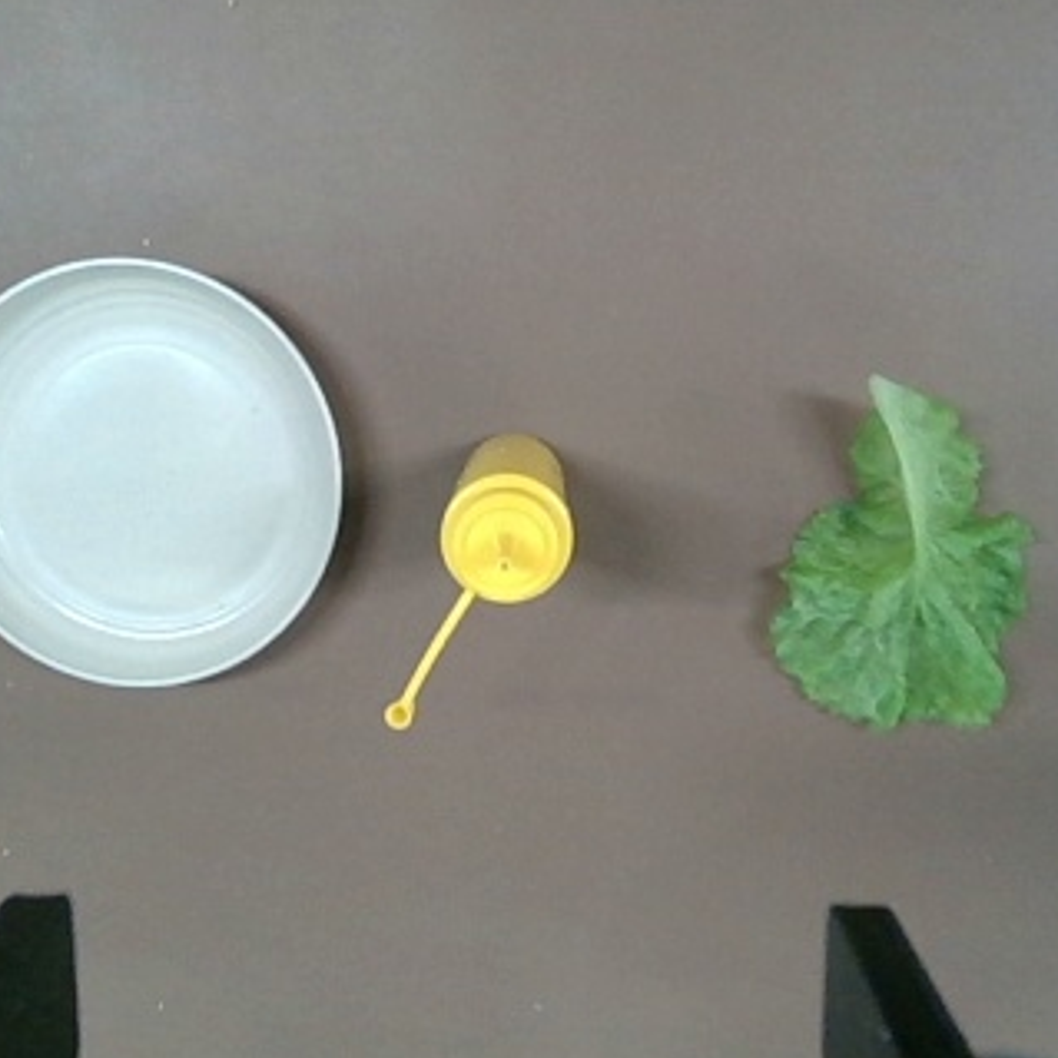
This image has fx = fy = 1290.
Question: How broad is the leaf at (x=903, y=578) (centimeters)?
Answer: 10.5 cm.

